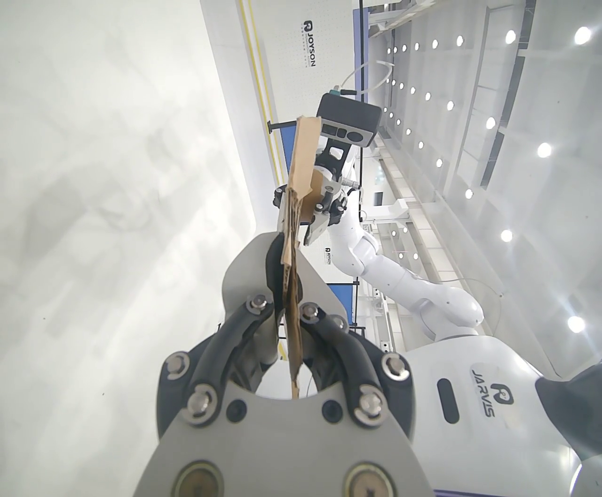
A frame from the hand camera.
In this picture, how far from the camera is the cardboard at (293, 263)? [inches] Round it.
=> Depth: 4 inches.
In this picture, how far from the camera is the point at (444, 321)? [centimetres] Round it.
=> It's roughly 52 centimetres from the lens.
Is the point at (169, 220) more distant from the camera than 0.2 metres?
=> Yes
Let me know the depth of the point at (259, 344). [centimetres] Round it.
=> Close to 9 centimetres.
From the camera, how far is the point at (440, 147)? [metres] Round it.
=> The depth is 5.26 metres.
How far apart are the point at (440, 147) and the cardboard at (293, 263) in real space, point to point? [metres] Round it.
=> The distance is about 6.83 metres.
